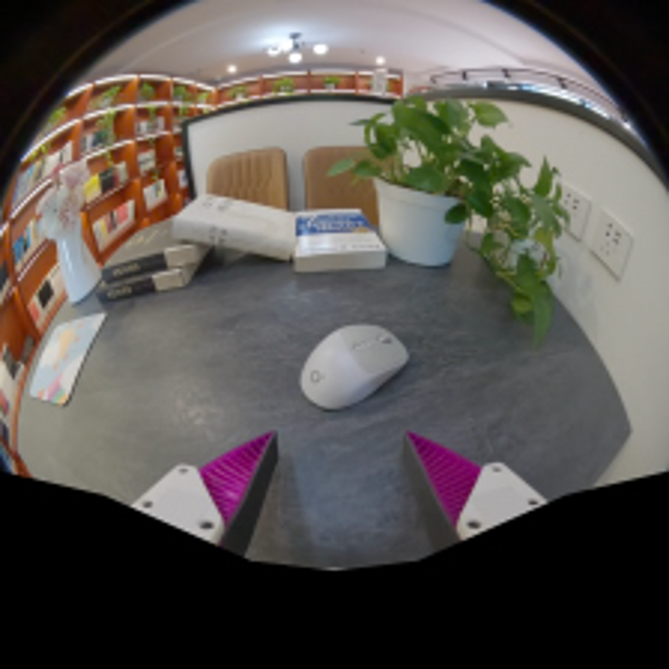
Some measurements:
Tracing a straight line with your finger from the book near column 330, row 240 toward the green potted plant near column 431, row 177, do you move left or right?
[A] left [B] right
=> B
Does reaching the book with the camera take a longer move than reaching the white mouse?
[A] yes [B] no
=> A
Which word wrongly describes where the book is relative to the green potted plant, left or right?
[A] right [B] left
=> A
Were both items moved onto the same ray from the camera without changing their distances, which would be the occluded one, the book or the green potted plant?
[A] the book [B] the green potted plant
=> A
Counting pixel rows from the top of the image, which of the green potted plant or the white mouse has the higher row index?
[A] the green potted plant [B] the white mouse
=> B
